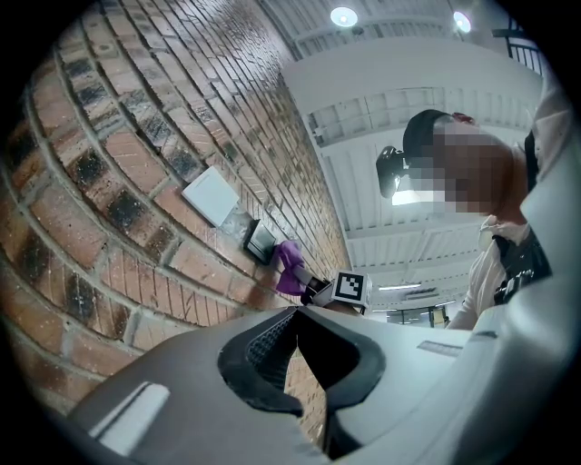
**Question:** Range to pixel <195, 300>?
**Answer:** 7.3 in.

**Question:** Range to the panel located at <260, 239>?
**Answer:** 13.2 in.

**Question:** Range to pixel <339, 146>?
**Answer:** 45.1 in.

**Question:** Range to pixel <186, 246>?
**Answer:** 7.4 in.

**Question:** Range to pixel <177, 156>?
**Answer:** 7.1 in.

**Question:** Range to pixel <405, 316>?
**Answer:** 110.7 in.

